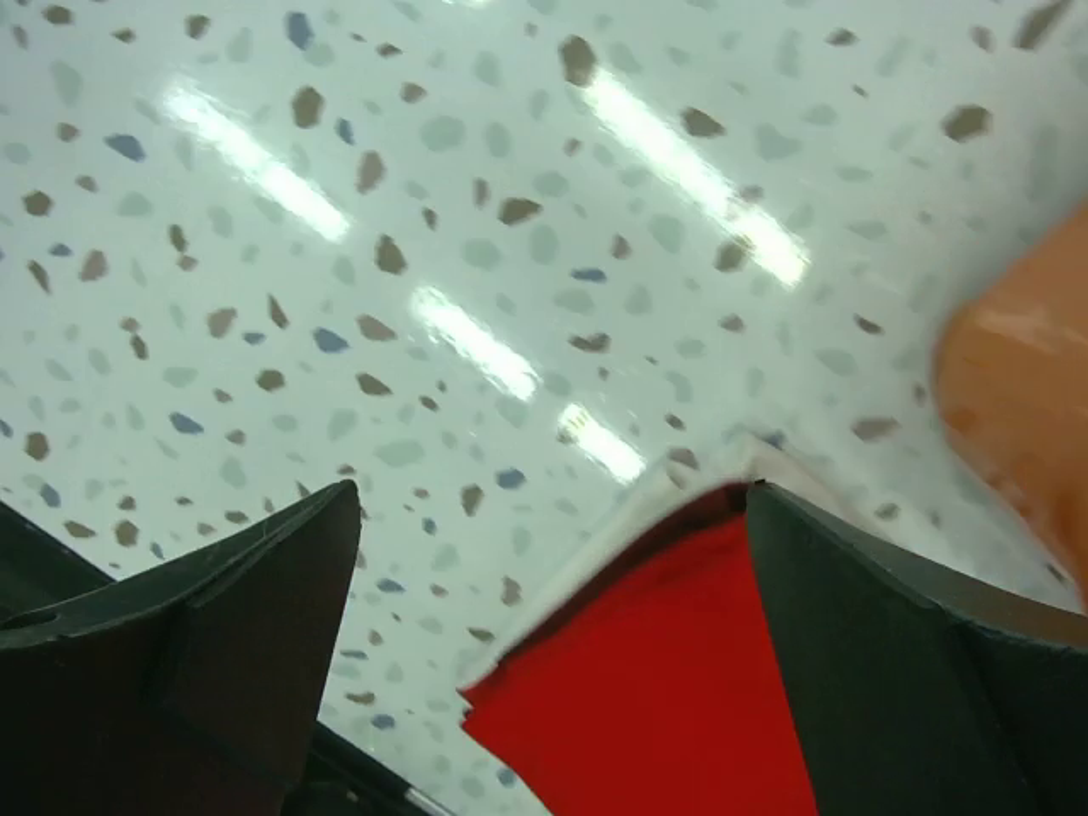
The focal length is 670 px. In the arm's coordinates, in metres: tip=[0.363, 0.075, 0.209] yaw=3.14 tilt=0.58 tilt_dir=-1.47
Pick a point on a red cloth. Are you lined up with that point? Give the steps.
Red cloth: pixel (648, 709)
Going straight down, the gripper lands at: (581, 338)
Error right in the picture ≈ 0.041 m
Error up in the picture ≈ -0.204 m
Picture right, in the arm's axes = (cos(yaw), sin(yaw)) = (cos(3.14), sin(3.14)) = (-1.000, 0.002)
Picture up, in the arm's axes = (-sin(yaw), cos(yaw)) = (-0.002, -1.000)
Move = error right * picture right + error up * picture up = 0.041 * (-1.000, 0.002) + (-0.204) * (-0.002, -1.000) = (-0.041, 0.204) m
Goal = tip + move = (0.363, 0.075) + (-0.041, 0.204) = (0.322, 0.279) m
Distance to move = sqrt((-0.041)^2 + 0.204^2) = 0.208 m
Lined up (within 0.02 m)? 0.208 >= 0.02, so no
